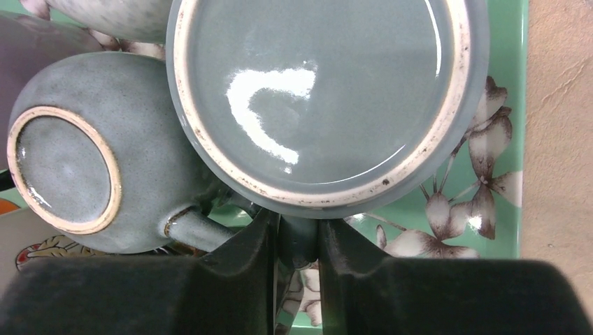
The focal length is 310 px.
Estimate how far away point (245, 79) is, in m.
0.099
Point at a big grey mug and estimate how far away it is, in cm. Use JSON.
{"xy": [114, 178], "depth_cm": 11.3}
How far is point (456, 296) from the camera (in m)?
0.032
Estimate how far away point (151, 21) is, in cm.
12.1
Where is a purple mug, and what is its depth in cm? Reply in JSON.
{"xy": [40, 41], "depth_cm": 15.7}
